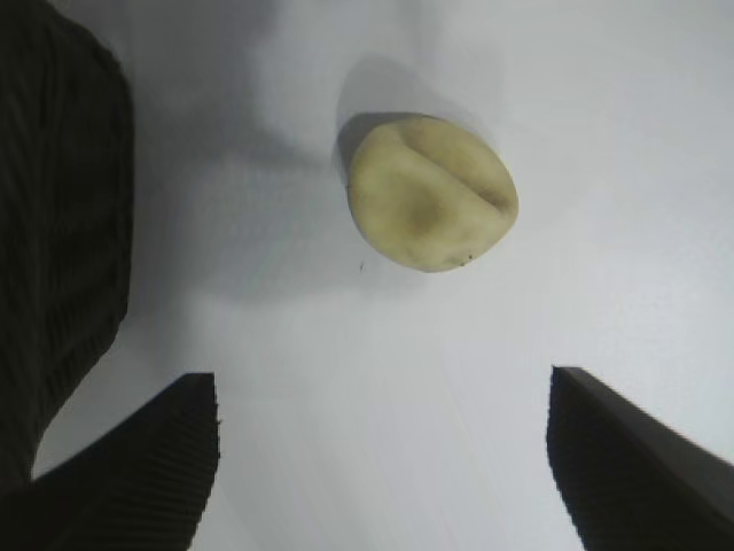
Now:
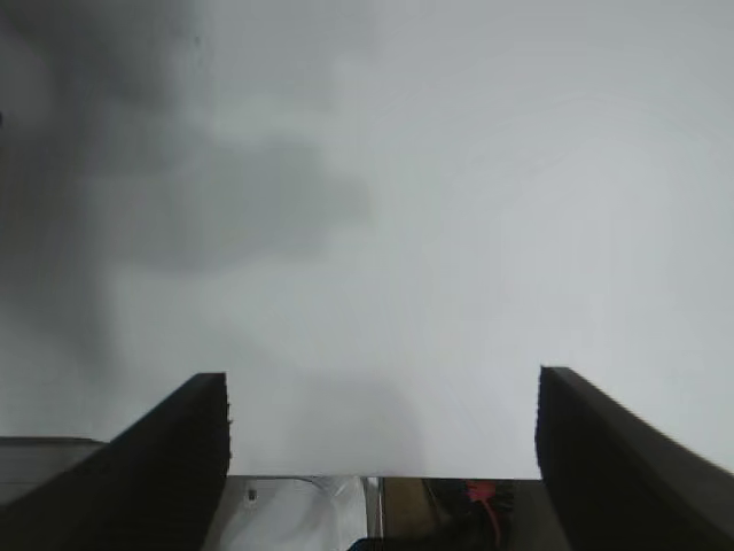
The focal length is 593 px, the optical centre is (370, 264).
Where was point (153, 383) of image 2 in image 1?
out of view
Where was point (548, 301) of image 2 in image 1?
out of view
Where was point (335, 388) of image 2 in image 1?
out of view
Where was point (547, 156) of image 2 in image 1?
out of view
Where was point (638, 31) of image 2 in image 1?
out of view
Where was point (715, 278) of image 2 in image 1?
out of view
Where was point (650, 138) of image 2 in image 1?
out of view
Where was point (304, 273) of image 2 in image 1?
out of view
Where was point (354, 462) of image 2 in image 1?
out of view
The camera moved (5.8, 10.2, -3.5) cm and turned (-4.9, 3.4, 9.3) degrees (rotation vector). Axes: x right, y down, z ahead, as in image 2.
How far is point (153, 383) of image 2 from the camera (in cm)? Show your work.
In image 1: out of view, so can't triangulate
Depth ≈ 32.8 cm
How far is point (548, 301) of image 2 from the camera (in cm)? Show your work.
In image 1: out of view, so can't triangulate
Depth ≈ 31.5 cm
